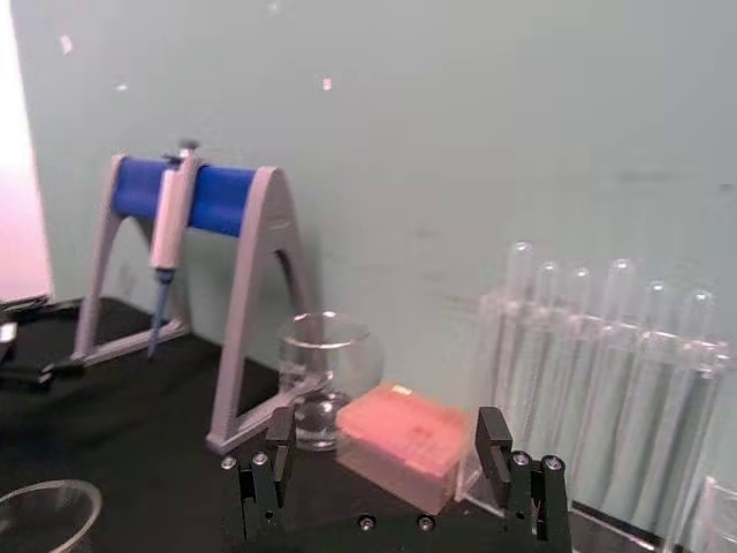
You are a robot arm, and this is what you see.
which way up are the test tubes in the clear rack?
upside down, rounded ends up
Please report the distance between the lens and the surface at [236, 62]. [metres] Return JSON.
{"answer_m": 0.551}
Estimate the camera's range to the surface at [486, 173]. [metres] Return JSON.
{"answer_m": 0.395}
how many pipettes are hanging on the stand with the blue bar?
just one
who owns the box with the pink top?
i can't tell who owns it from the photo.
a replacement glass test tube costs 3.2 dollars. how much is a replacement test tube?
3.2 dollars
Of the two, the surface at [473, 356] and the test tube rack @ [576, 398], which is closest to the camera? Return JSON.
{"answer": "test tube rack @ [576, 398]"}
